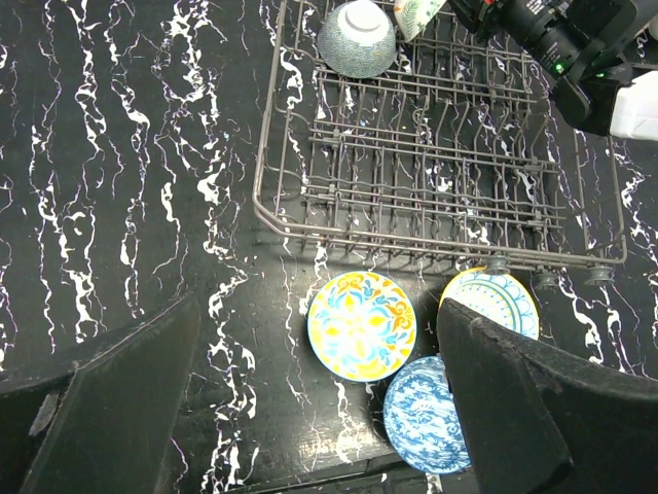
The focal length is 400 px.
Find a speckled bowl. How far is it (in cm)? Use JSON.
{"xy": [357, 33], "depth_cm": 53.3}
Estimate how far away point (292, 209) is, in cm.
52.3
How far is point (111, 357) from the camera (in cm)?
8.4
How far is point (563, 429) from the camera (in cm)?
7.4
